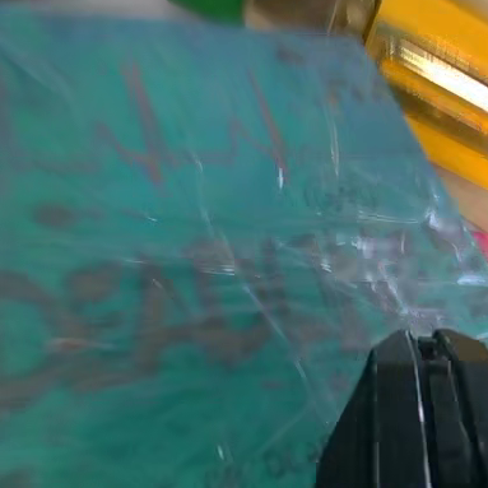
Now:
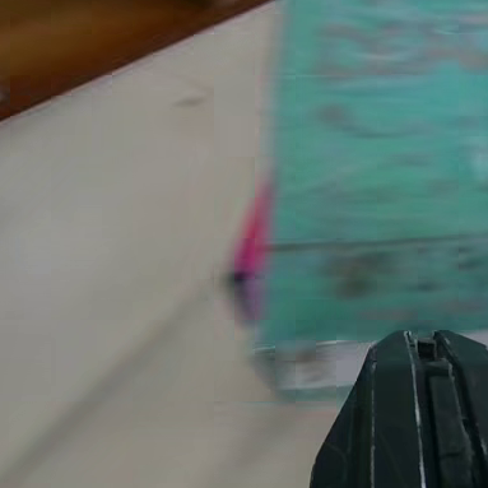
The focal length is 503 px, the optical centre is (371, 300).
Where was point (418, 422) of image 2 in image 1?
on the gripper
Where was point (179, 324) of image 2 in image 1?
out of view
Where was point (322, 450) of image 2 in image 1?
on the gripper
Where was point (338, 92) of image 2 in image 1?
out of view
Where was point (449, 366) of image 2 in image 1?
on the gripper
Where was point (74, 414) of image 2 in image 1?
out of view
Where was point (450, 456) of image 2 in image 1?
on the gripper
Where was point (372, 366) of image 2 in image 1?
on the gripper
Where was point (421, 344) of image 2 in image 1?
on the gripper
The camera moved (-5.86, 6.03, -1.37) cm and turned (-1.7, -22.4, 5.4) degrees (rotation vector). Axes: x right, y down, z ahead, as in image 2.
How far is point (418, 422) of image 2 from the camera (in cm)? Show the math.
Match in image 1: it moves with the camera, so can't triangulate
Estimated depth: about 6.5 cm
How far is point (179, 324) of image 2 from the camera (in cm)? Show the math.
Match in image 1: out of view, so can't triangulate
Estimated depth: about 17.9 cm
